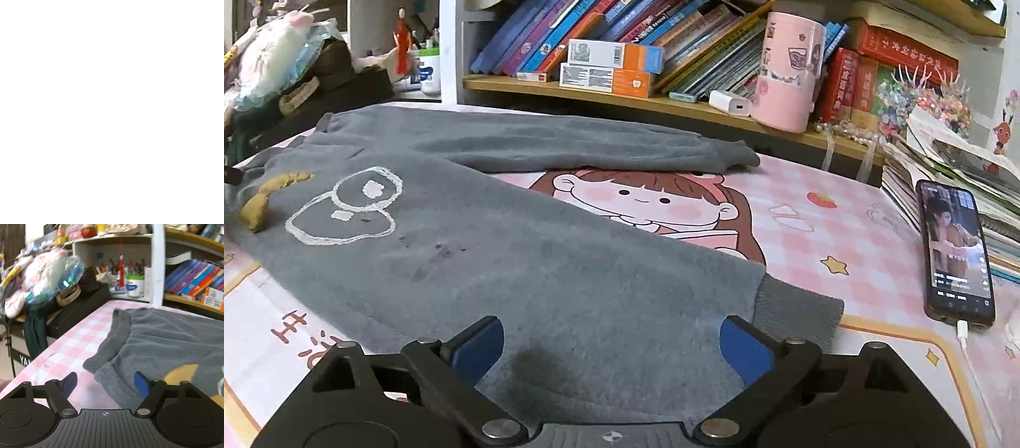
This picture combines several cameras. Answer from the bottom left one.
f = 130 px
Which is the more distant of the spot at (32, 310) and the pink checked worktop at (78, 343)?

the spot at (32, 310)

What's the z-distance of the spot at (96, 398) from the camera? No need to be exact.

15 cm

For the spot at (11, 266) and the spot at (93, 302), which is farther from the camera?

the spot at (11, 266)

what depth is the spot at (180, 315) at
No need to be exact.

35 cm

What distance is the spot at (128, 245) from the camera at? No need to be exact.

63 cm

Between the spot at (132, 294) and the pink checked worktop at (78, 343), how far is it? No need to be exact.

39 cm

Work out how far the spot at (132, 294) is from the camera's viewpoint. No need to be exact.

55 cm

